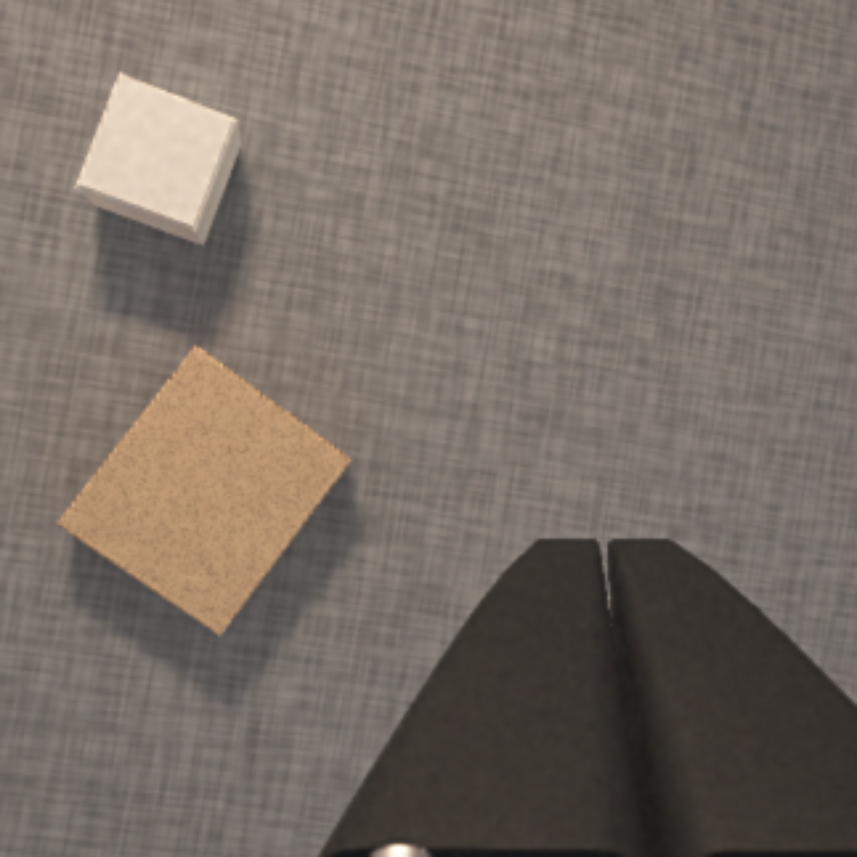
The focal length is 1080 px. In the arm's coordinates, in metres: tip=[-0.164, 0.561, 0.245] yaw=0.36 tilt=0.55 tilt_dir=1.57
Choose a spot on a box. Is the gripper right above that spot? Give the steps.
Box: at (205, 492)
Spot straight below the gripper: (369, 428)
Error right in the picture ≈ -0.063 m
Error up in the picture ≈ -0.022 m
Picture right, in the arm's axes = (cos(yaw), sin(yaw)) = (cos(0.36), sin(0.36)) = (0.936, 0.352)
Picture up, in the arm's axes = (-sin(yaw), cos(yaw)) = (-0.352, 0.936)
Move = error right * picture right + error up * picture up = -0.063 * (0.936, 0.352) + (-0.022) * (-0.352, 0.936) = (-0.051, -0.043) m
Goal = tip + move = (-0.164, 0.561) + (-0.051, -0.043) = (-0.215, 0.518) m
Length of the move = sqrt((-0.051)^2 + (-0.043)^2) = 0.067 m
Lined up (within 0.02 m)? 0.067 >= 0.02, so no
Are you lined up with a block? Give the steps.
Block: at (160, 160)
Spot straight below the gripper: (369, 428)
Error right in the picture ≈ -0.077 m
Error up in the picture ≈ 0.097 m
Picture right, in the arm's axes = (cos(yaw), sin(yaw)) = (cos(0.36), sin(0.36)) = (0.936, 0.352)
Picture up, in the arm's axes = (-sin(yaw), cos(yaw)) = (-0.352, 0.936)
Move = error right * picture right + error up * picture up = -0.077 * (0.936, 0.352) + 0.097 * (-0.352, 0.936) = (-0.106, 0.064) m
Goal = tip + move = (-0.164, 0.561) + (-0.106, 0.064) = (-0.270, 0.625) m
Length of the move = sqrt((-0.106)^2 + 0.064^2) = 0.124 m
Lined up (within 0.02 m)? 0.124 >= 0.02, so no
